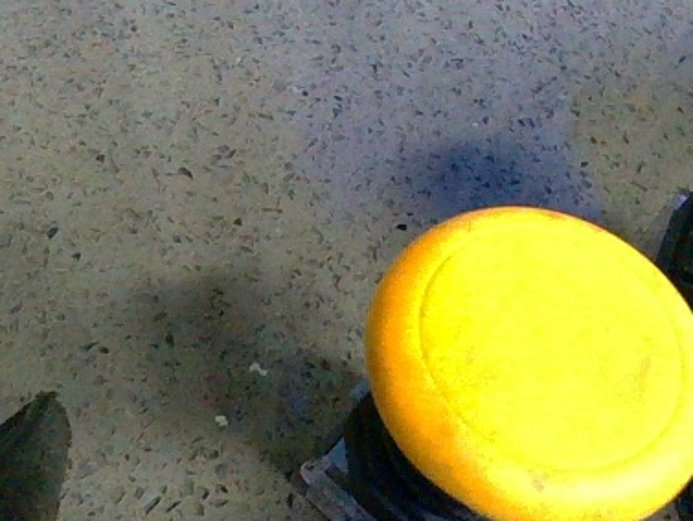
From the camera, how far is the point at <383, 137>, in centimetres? ~19.1 cm
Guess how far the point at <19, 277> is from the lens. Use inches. ~6.2 in
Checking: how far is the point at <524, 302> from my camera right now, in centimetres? ~8.1 cm
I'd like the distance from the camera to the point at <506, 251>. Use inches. ~3.3 in
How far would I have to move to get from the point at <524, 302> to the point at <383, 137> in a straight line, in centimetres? ~11.6 cm
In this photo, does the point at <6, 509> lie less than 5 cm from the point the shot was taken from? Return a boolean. false
